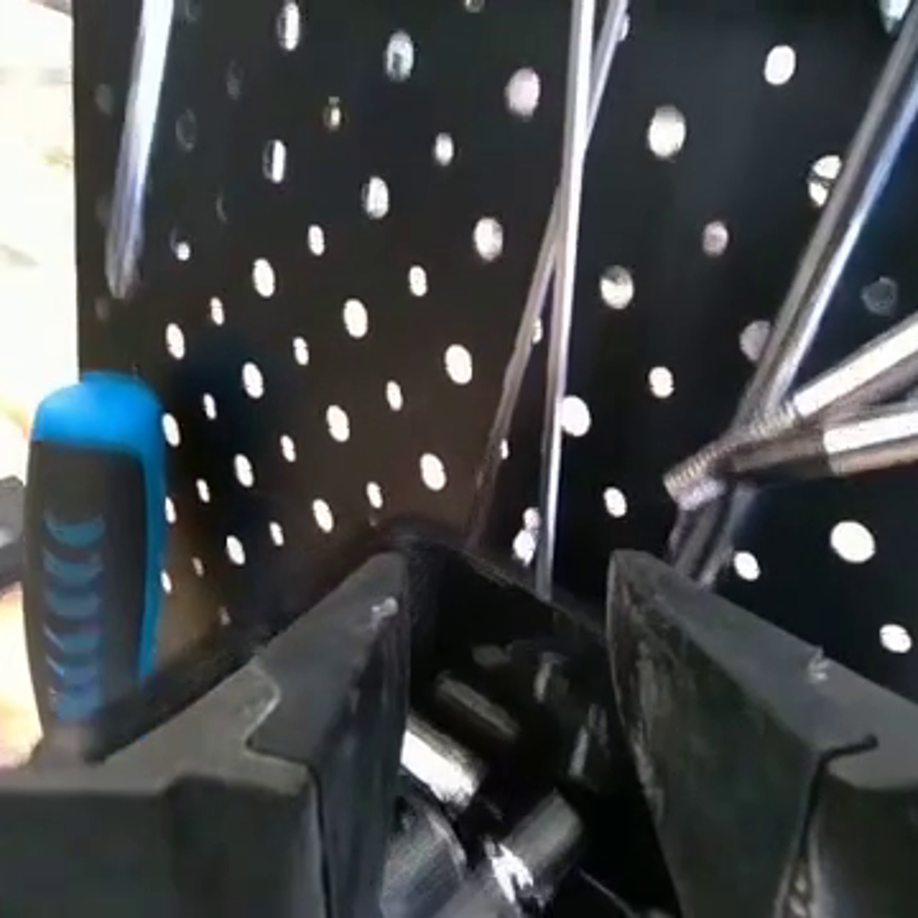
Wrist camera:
To line the gripper up with the thin shaft at (575, 131), it should move 13 mm right and 58 mm up.
The axial distance from the jaws to the thin shaft at (575, 131) is 46 mm.
